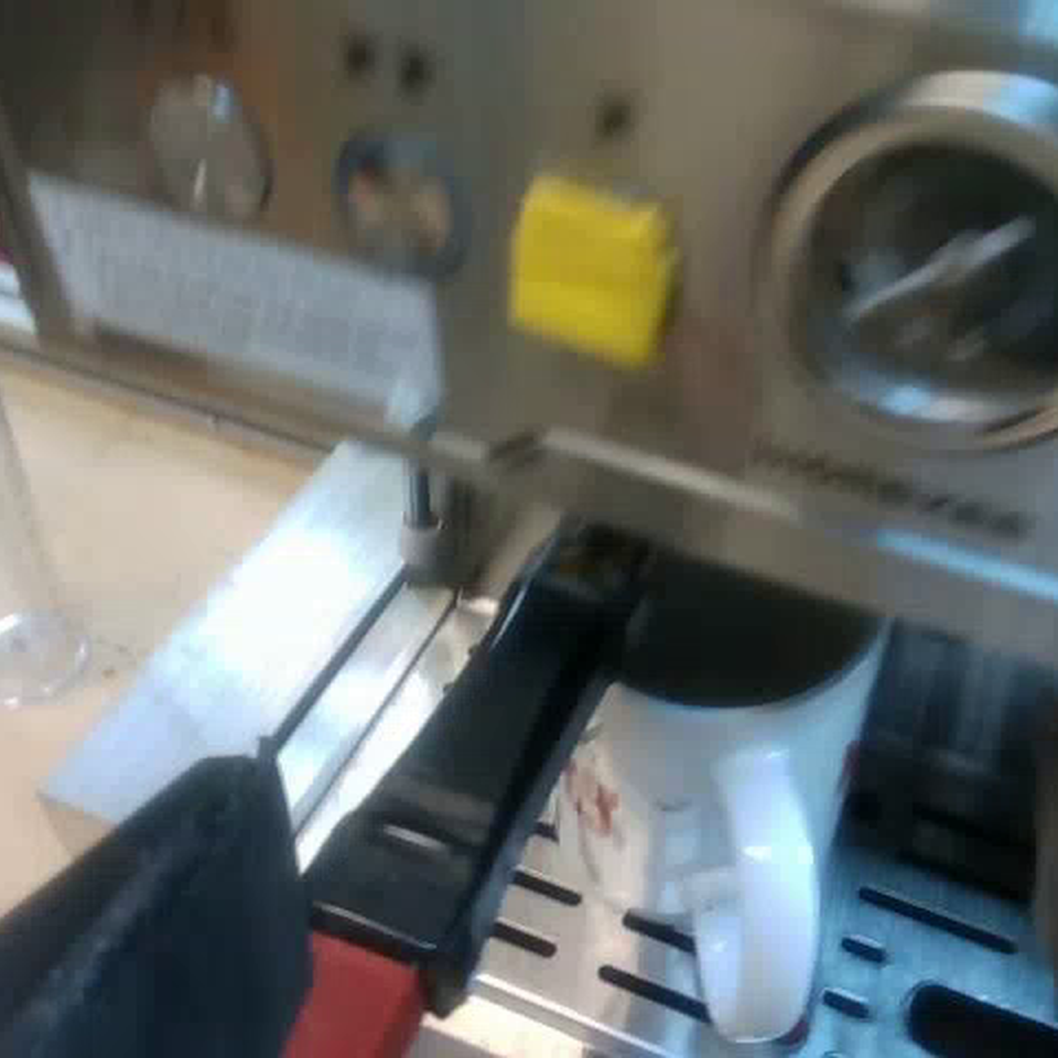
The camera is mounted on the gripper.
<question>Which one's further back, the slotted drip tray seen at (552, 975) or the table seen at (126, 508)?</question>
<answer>The table</answer>
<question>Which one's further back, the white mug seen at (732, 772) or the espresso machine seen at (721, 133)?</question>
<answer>The white mug</answer>
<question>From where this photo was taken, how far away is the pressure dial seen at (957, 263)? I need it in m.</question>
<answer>0.151 metres</answer>
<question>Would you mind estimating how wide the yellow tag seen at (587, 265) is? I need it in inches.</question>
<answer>0.8 inches</answer>
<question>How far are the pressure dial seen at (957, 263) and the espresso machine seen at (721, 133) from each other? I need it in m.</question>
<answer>0.030 metres</answer>
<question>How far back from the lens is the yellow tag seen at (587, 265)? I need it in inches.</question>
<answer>6.5 inches</answer>
